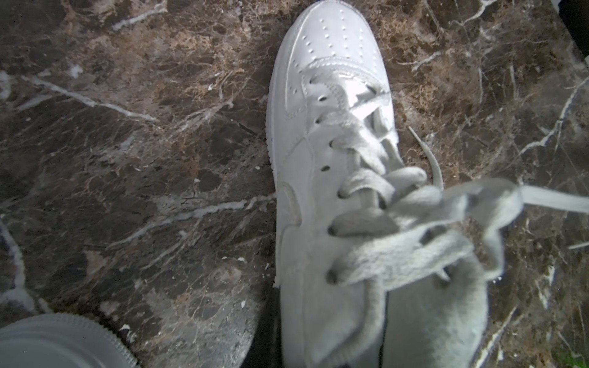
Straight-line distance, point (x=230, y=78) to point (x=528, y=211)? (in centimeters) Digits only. 33.4
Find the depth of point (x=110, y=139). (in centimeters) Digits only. 14.6
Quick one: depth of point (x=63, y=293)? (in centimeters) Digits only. 12.9
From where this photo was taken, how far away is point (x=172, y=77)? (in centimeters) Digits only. 16.1
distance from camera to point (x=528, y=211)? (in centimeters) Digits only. 22.5
